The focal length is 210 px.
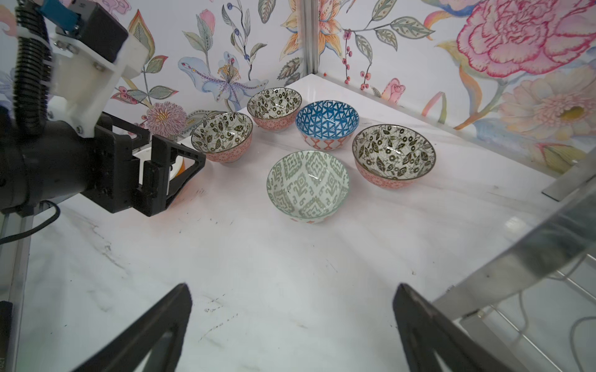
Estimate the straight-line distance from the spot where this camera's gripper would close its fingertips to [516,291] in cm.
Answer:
16.1

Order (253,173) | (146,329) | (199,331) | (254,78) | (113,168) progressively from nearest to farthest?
(146,329)
(113,168)
(199,331)
(253,173)
(254,78)

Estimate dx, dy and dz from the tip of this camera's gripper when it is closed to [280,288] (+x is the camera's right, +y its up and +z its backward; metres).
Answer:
(-0.012, -0.083, -0.170)

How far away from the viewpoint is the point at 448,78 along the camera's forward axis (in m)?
0.41

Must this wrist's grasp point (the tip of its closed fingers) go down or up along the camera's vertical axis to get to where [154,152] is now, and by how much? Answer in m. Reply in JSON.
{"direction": "up", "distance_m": 0.070}

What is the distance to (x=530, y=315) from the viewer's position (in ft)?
0.73

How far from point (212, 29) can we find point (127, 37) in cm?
36.0

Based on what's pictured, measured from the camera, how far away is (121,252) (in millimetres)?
319

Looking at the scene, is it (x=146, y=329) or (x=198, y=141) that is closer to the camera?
(x=146, y=329)

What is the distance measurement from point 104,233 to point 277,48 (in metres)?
0.56

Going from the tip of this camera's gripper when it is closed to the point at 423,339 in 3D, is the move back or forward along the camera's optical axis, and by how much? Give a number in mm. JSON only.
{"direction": "back", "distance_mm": 17}

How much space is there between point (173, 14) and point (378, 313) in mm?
586

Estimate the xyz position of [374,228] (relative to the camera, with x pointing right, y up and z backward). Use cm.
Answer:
(12.2, -7.1, -30.1)

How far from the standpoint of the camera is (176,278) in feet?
0.94

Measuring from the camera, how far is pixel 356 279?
0.855ft

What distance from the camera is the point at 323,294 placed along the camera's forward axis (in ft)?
0.83

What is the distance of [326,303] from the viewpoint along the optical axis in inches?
9.76

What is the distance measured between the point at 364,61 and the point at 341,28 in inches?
3.98

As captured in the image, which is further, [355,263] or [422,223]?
[422,223]

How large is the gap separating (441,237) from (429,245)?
22 millimetres

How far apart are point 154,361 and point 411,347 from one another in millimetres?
99

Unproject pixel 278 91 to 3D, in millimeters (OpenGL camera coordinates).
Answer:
(-27, 181, -480)

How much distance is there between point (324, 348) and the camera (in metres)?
0.22

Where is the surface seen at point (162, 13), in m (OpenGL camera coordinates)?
(-0.248, 0.295, -0.403)

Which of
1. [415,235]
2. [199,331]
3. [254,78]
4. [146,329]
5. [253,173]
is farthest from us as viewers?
[254,78]

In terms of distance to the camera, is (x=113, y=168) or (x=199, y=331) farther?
(x=199, y=331)

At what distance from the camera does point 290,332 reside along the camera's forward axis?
0.23 metres
